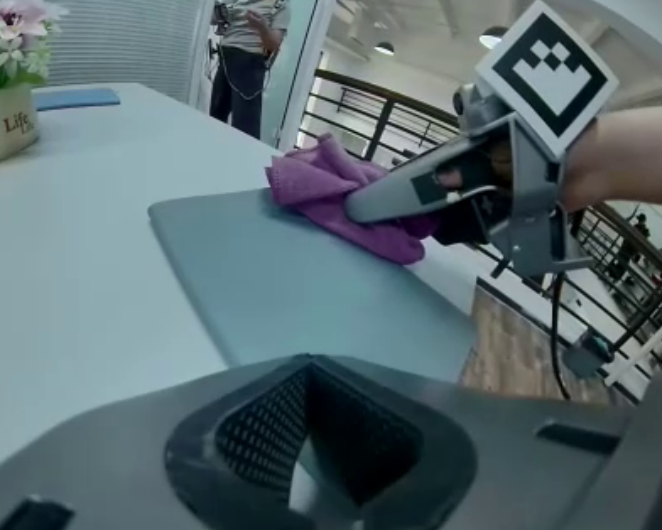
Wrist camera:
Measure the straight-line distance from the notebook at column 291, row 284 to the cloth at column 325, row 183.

approximately 0.084 m

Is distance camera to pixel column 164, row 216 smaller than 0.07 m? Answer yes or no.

no

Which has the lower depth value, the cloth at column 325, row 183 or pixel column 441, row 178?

pixel column 441, row 178

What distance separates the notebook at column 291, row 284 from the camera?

approximately 0.155 m

